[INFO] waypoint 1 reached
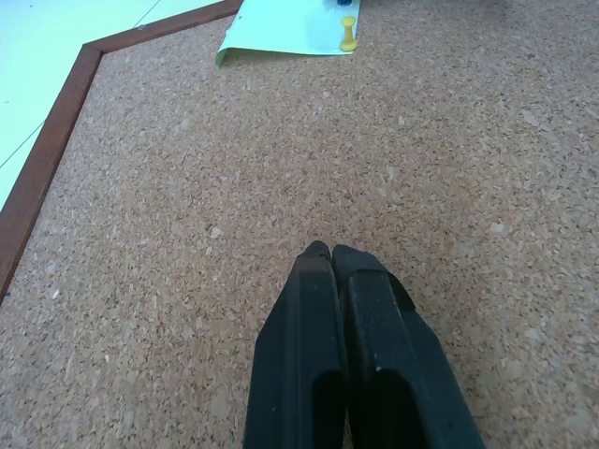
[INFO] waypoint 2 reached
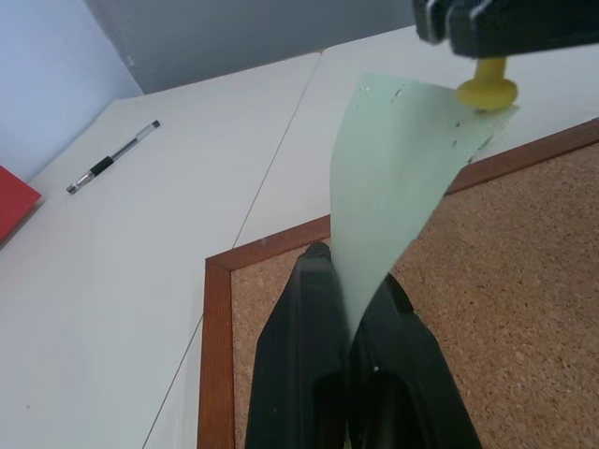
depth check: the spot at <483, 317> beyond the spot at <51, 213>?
No.
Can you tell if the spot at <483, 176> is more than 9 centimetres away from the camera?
Yes.
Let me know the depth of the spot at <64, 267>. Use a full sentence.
The distance from the camera to the spot at <64, 267> comes out to 33.1 centimetres.
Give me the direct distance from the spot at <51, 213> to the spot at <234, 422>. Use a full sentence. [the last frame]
The distance of the spot at <51, 213> from the spot at <234, 422> is about 37.9 centimetres.
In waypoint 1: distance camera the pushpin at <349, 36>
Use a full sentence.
Looking through the camera, the pushpin at <349, 36> is about 17.0 centimetres away.
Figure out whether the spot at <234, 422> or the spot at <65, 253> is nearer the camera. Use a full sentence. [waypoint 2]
From the camera's viewpoint, the closer of the spot at <65, 253> and the spot at <234, 422> is the spot at <234, 422>.
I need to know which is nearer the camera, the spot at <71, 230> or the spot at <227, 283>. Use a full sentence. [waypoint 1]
Looking at the spot at <71, 230> and the spot at <227, 283>, the camera sits closer to the spot at <227, 283>.
